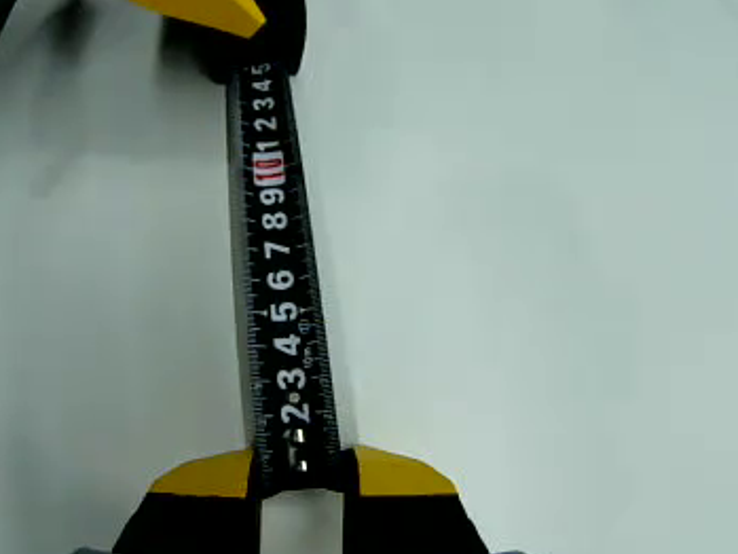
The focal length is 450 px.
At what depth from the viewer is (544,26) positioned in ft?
0.638

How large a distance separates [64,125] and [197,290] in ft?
0.337

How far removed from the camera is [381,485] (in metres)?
0.092

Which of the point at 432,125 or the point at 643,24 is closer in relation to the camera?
the point at 432,125

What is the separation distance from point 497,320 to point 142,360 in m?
0.120

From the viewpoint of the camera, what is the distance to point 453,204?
16.1 cm

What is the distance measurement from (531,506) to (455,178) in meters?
0.122

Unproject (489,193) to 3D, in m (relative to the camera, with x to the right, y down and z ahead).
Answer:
(0.046, -0.030, 0.163)

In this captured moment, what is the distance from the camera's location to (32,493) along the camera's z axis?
113mm

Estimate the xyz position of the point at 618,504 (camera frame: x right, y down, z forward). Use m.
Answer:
(0.097, 0.088, 0.136)

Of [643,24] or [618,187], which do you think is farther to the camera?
[643,24]

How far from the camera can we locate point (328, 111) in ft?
0.548

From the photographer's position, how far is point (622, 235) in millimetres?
165

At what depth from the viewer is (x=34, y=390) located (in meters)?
0.124

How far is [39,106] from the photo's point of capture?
0.156 metres

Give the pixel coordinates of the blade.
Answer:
(273, 301)

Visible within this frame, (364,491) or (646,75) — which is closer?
(364,491)

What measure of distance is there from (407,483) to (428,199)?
10.0cm
